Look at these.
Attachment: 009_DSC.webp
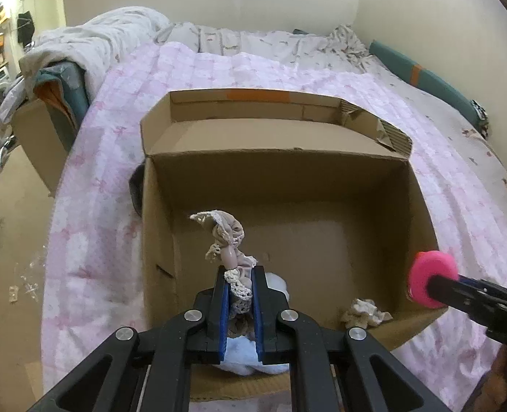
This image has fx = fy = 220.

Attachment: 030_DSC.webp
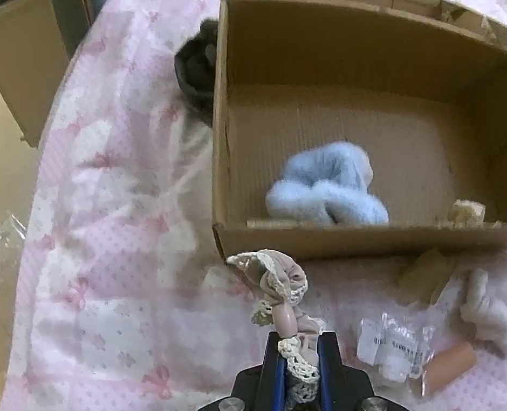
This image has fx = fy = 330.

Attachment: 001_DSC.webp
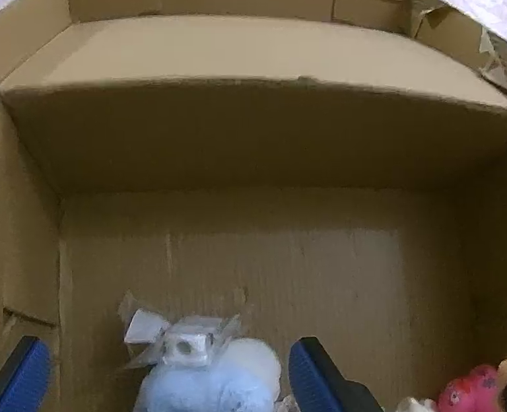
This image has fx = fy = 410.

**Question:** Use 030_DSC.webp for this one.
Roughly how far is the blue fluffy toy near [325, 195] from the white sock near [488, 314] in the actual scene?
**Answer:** 0.149 metres

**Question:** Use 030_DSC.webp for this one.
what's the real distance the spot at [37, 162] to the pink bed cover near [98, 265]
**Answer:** 0.196 metres

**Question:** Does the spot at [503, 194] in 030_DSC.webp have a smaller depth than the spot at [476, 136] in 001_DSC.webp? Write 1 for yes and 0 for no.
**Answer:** 0

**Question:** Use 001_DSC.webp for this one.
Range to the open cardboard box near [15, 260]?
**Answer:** 0.145 metres

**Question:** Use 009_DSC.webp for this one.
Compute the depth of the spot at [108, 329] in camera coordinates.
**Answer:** 0.175 metres

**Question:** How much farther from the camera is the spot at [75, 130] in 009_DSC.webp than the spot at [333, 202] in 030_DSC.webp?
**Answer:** 0.136 metres

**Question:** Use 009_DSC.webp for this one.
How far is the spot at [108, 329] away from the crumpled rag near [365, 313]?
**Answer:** 0.273 metres

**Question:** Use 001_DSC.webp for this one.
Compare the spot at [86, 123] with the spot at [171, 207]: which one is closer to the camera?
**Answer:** The spot at [86, 123]

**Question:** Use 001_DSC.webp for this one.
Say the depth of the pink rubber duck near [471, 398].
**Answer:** 0.199 metres

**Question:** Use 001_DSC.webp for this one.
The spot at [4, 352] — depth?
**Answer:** 0.121 metres

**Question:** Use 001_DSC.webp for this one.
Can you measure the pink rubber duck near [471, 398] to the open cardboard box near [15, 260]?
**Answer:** 0.255 metres

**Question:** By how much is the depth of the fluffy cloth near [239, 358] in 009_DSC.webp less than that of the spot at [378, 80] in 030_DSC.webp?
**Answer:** 0.168 metres

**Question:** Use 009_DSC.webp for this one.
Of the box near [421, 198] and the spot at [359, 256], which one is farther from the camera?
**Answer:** The spot at [359, 256]

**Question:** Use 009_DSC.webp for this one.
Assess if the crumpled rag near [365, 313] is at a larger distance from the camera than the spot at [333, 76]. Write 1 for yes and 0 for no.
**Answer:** 0

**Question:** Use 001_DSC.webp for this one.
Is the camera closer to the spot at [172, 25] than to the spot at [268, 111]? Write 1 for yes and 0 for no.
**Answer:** 0

